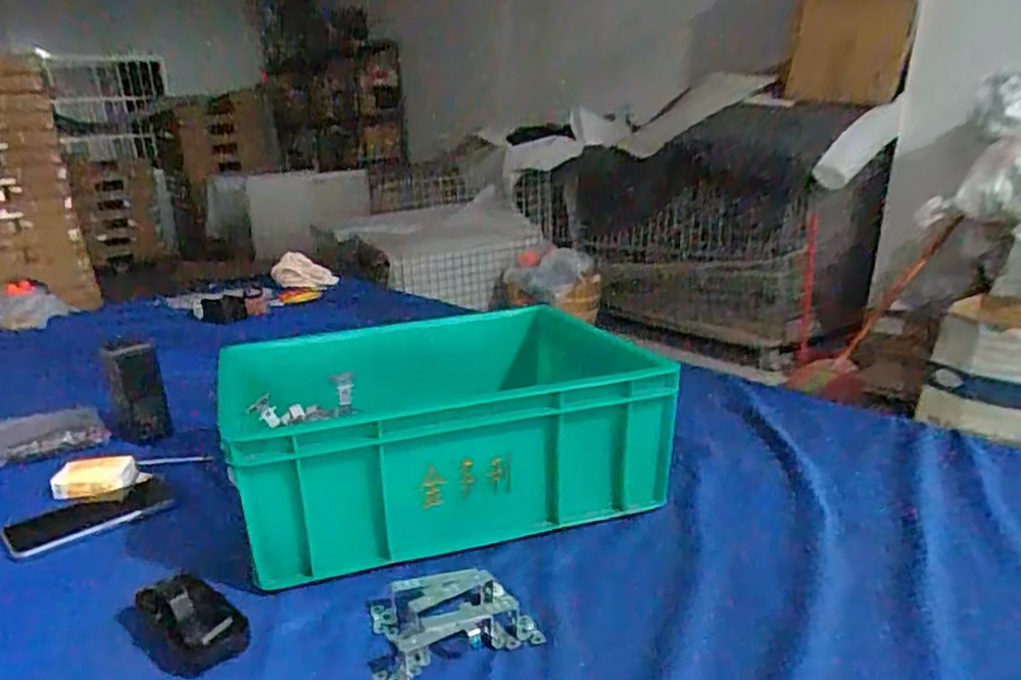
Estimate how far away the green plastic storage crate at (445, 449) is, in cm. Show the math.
Endpoints: (224, 462), (678, 401)
Actual size ≈ 48.5 cm
Size in the image = √((678 − 224)² + (462 − 401)²) = 458 px
Focal length ≈ 700 px
Depth = focal length × actual size / size in the image = 700 × 48.5 / 458 = 74.1 cm
